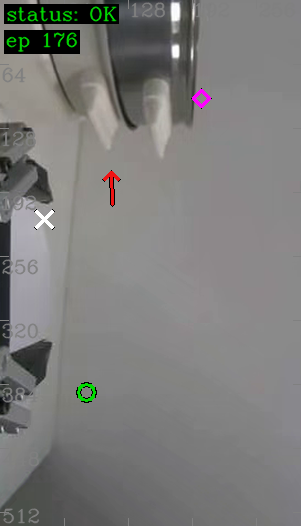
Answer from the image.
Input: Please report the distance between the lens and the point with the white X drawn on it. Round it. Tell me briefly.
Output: Approximately 55cm.
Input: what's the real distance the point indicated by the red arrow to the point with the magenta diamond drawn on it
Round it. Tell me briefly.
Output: Around 22cm.
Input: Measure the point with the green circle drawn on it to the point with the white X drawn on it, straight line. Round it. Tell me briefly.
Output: Looks like 32cm.
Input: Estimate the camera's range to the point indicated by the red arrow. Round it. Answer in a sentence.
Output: Its depth is about 69cm.
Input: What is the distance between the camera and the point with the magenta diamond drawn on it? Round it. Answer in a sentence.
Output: It's 68cm away.
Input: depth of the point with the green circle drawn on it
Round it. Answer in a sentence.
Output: The camera is 65cm from the point with the green circle drawn on it.
